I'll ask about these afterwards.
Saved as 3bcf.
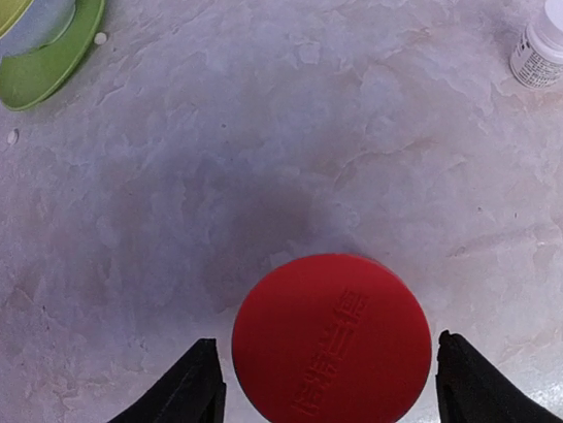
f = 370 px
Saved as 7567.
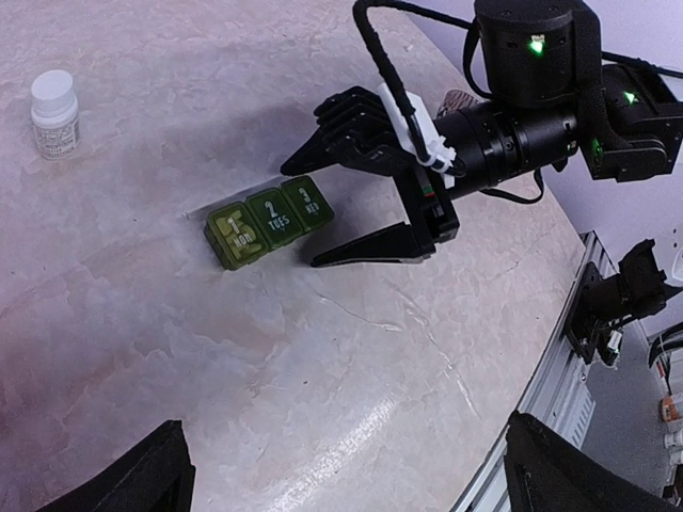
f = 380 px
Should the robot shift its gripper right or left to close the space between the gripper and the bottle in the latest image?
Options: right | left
left
